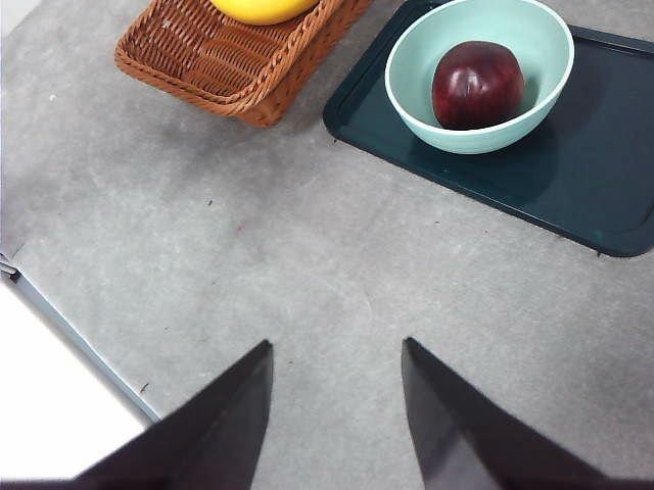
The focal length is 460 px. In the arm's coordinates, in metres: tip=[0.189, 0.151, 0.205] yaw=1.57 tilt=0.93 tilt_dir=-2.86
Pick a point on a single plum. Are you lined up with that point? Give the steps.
Single plum: pixel (477, 84)
Where the gripper would land if lowered vertically: (439, 437)
Offset right in the image ≈ 0.055 m
Offset up in the image ≈ 0.207 m
Image right, in the arm's axes = (cos(yaw), sin(yaw)) = (cos(1.57), sin(1.57)) = (0.001, 1.000)
Image up, in the arm's axes = (-sin(yaw), cos(yaw)) = (-1.000, 0.001)
Move = offset right * image right + offset up * image up = 0.055 * (0.001, 1.000) + 0.207 * (-1.000, 0.001) = (-0.207, 0.055) m
Goal = tip + move = (0.189, 0.151) + (-0.207, 0.055) = (-0.018, 0.206) m
Length of the move = sqrt((-0.207)^2 + 0.055^2) = 0.214 m
Lined up (within 0.02 m)? 0.214 >= 0.02, so no
